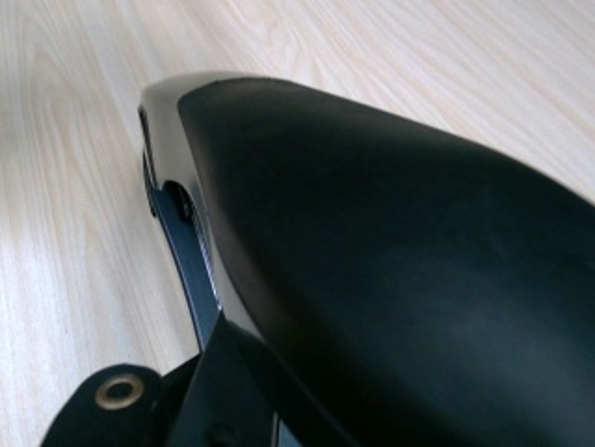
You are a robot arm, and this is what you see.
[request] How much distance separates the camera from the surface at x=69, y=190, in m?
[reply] 0.226
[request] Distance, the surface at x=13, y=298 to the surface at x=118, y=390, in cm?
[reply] 17.7
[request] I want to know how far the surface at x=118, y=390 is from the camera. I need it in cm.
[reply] 5.9
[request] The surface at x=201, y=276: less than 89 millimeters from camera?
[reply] no
